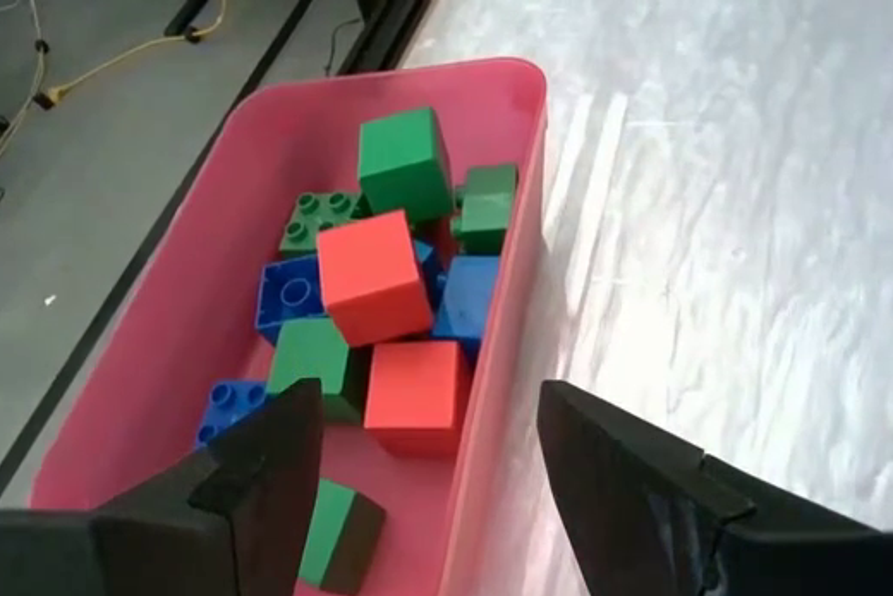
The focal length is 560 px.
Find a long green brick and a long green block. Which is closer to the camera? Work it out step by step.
Long green brick: pixel (323, 212), depth ≈ 25.1 cm
Long green block: pixel (404, 153), depth ≈ 20.3 cm
Comparison: 20.3 < 25.1
Answer: long green block
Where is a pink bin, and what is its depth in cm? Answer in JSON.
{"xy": [186, 344], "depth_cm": 21.3}
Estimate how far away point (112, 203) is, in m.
1.92
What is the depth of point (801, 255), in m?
0.19
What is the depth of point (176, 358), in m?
0.21
